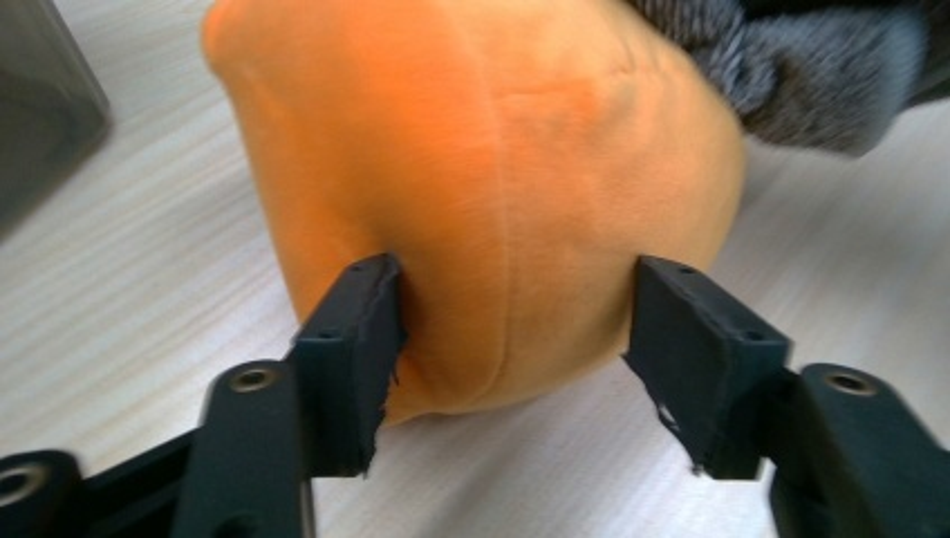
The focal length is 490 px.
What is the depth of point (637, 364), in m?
0.097
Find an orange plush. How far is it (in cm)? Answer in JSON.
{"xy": [496, 140], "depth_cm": 8.9}
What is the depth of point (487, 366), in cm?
9.4
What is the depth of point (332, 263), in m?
0.100
